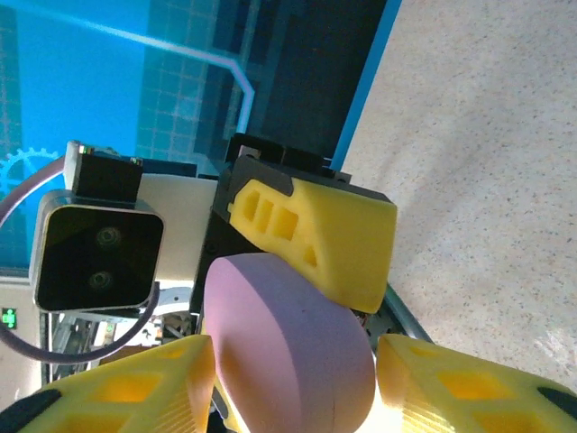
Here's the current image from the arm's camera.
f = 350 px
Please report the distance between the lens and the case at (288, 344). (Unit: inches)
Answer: About 3.0 inches.
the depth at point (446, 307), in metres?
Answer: About 0.424 metres.
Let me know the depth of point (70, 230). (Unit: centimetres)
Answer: About 12.2 centimetres.
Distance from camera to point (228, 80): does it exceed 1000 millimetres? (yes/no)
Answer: No.
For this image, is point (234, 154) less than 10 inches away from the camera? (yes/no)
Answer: Yes.
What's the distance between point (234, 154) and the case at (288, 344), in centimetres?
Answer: About 10.2 centimetres.
